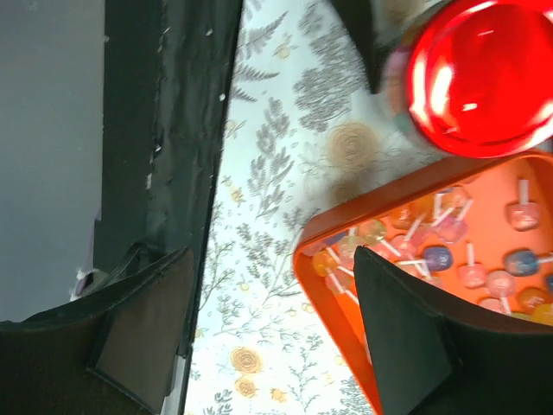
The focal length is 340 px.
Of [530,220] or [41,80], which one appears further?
[41,80]

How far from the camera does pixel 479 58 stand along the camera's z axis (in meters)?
0.12

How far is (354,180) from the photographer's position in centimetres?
28.2

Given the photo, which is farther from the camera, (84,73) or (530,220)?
(84,73)

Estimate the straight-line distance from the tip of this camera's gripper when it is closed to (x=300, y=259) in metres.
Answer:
0.12

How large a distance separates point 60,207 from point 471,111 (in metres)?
0.40

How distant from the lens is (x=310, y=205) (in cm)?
29.9

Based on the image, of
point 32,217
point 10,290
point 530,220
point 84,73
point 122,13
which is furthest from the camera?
point 10,290

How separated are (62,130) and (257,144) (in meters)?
0.21

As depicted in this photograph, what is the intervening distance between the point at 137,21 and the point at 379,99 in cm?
21.1

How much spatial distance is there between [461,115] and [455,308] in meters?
0.08

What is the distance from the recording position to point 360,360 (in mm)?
306

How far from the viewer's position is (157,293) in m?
0.10

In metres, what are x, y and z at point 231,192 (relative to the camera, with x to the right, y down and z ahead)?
(-0.042, -0.018, 0.315)

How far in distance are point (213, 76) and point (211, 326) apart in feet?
0.85

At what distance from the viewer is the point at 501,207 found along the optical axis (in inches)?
10.15

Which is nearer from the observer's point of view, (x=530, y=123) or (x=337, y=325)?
(x=530, y=123)

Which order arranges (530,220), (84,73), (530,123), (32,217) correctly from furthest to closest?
1. (32,217)
2. (84,73)
3. (530,220)
4. (530,123)

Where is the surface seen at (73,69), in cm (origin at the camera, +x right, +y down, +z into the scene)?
(-19.1, -13.3, 31.4)

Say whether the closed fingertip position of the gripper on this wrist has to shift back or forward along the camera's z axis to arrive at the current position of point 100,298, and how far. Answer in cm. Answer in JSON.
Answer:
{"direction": "back", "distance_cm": 6.1}

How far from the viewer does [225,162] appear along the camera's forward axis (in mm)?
306

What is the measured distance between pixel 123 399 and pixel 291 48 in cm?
25.3

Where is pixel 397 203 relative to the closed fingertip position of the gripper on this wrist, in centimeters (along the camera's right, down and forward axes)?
(8.1, -2.4, 7.7)

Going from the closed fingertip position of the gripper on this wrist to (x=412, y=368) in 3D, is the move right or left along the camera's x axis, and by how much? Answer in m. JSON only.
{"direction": "right", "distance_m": 0.036}

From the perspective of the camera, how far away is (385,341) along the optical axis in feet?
0.35

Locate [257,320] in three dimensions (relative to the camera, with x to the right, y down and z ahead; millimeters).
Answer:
(-20, 114, 356)

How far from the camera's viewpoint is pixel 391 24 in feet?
0.78
